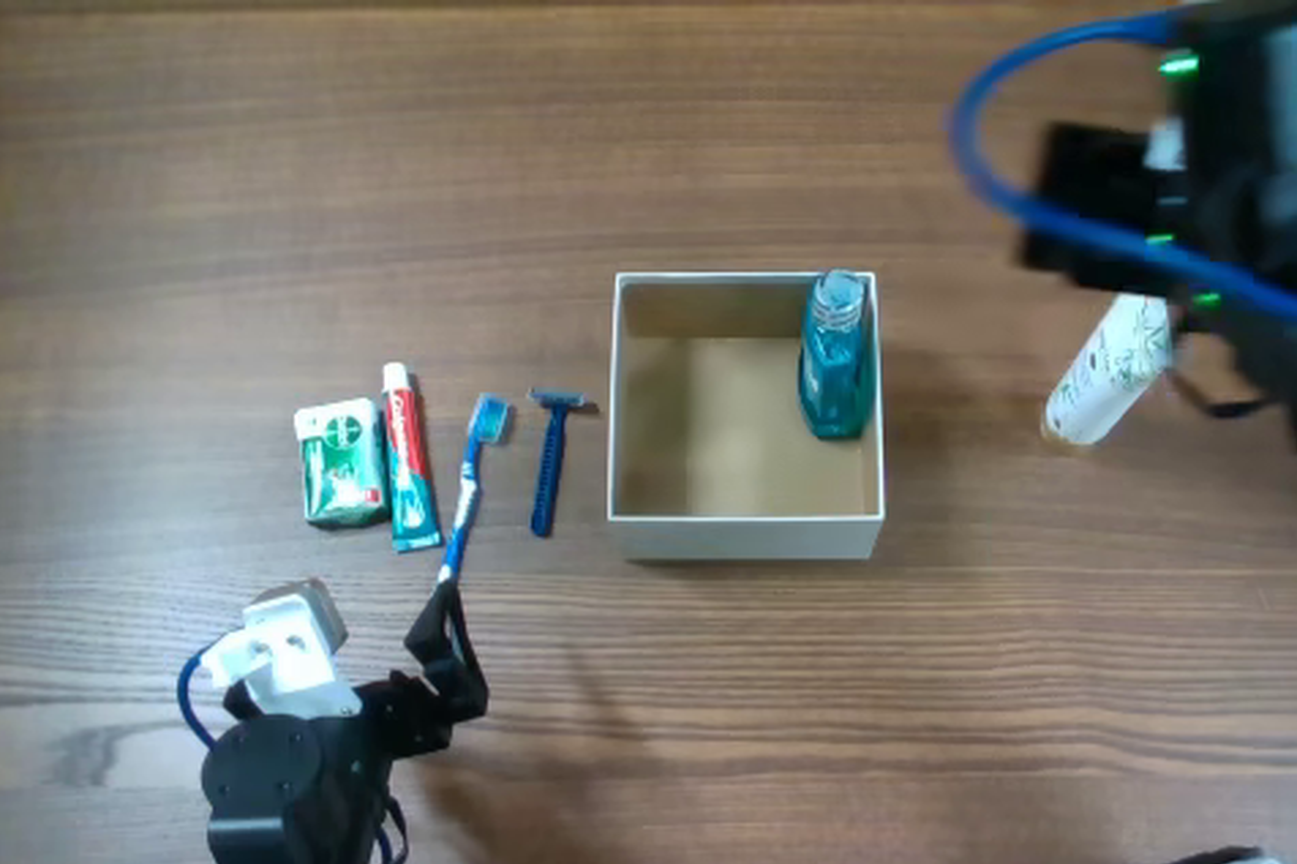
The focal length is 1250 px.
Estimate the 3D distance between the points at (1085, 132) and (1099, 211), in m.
0.04
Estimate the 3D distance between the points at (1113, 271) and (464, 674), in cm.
41.9
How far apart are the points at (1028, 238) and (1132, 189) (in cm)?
5.3
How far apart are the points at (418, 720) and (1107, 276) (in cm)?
44.4
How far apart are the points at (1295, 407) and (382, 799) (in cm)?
50.8
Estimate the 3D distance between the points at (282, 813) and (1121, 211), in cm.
46.6
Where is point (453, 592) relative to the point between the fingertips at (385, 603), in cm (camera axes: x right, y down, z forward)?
4.7, -0.8, -1.8
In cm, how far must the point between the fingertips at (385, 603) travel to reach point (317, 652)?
5.3
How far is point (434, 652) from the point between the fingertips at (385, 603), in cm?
9.7
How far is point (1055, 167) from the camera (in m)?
0.56
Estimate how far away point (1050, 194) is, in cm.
56.2
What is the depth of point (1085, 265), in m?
0.55
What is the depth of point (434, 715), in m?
0.72
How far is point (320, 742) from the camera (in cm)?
60.0
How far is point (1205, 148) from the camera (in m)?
0.44
